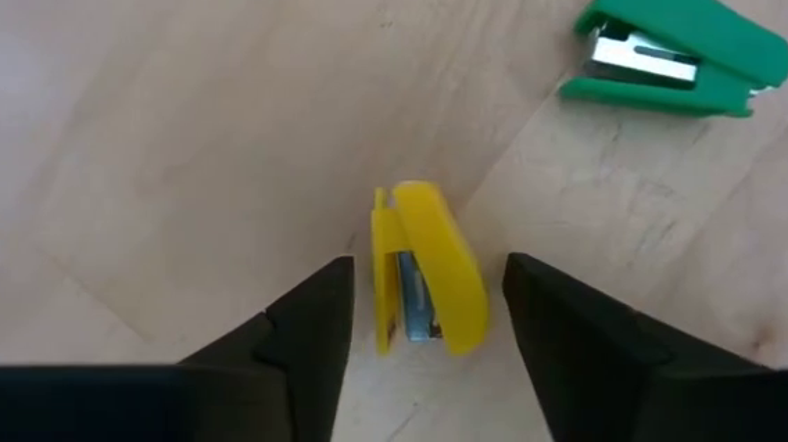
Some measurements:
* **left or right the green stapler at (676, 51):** Right.
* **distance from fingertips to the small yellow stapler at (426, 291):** 10 millimetres.
